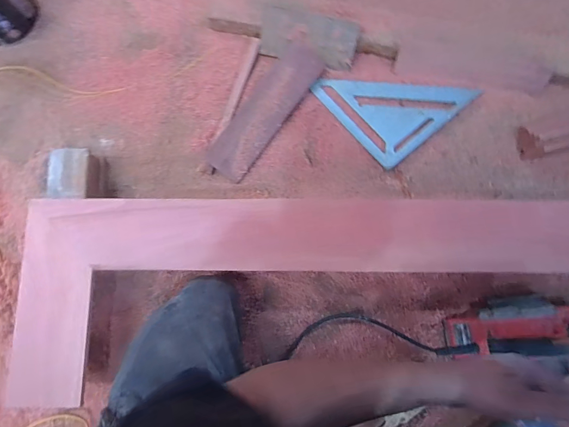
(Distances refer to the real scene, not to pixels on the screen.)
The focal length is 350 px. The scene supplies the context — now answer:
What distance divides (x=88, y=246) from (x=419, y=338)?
0.68m

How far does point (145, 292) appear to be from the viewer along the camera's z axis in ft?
2.45

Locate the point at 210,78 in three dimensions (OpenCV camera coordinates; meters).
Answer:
(-0.176, -0.321, 0.824)

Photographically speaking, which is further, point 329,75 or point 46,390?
point 329,75

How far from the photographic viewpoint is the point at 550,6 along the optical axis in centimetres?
86.5

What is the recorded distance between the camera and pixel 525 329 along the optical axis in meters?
0.65

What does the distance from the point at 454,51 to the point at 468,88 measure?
0.11 metres

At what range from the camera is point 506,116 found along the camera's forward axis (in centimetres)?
81.5

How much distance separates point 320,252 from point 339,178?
0.19 meters

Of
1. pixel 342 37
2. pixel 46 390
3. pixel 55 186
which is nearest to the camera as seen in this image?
pixel 46 390

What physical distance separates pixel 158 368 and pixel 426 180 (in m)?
0.64

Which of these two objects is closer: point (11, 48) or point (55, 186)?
point (55, 186)

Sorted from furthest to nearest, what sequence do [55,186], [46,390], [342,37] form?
[342,37]
[55,186]
[46,390]

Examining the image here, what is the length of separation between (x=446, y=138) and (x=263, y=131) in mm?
423

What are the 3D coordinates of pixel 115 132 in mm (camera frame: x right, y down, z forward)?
(-393, -186, 806)

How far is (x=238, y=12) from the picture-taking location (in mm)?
826

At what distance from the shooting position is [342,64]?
0.81 meters

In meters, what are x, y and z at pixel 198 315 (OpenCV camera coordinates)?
(-0.146, 0.172, 0.597)

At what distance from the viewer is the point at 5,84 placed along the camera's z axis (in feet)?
2.71

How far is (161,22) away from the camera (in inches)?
33.09

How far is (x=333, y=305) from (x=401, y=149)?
0.38 meters

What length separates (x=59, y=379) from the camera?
0.63 metres

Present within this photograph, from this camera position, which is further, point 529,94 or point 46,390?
point 529,94
